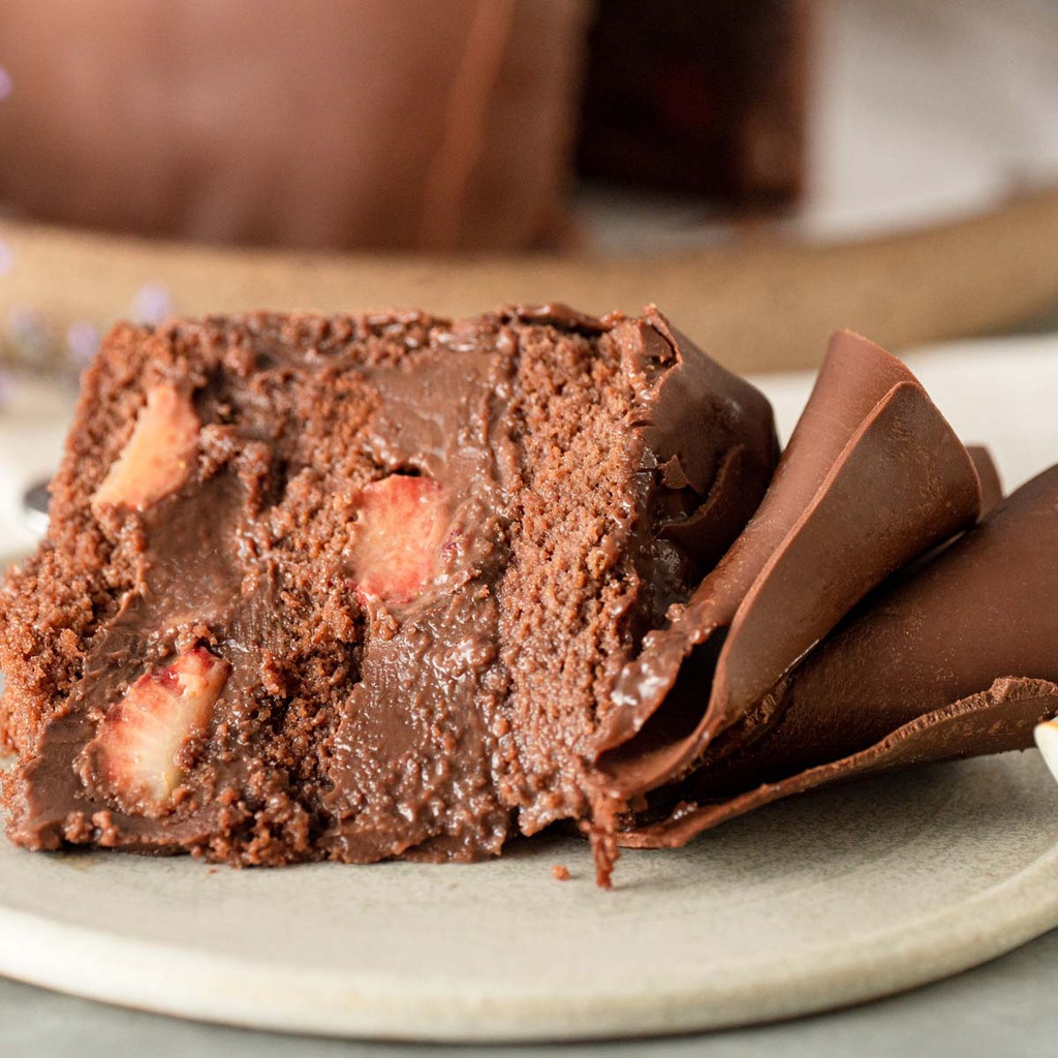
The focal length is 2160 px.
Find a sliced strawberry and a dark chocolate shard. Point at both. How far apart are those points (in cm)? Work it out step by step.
Sliced strawberry: pixel (156, 732), depth ≈ 31.9 cm
Dark chocolate shard: pixel (795, 563), depth ≈ 30.5 cm
Offset across the image ≈ 9.6 cm
Depth offset = 31.9 - 30.5 = 1.4 cm
Straight-line distance = sqrt(offset across the image^2 + depth offset^2) = sqrt(9.6^2 + 1.4^2) = 9.7 cm
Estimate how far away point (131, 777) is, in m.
0.315
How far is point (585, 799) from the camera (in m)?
0.304
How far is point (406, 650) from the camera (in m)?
0.324
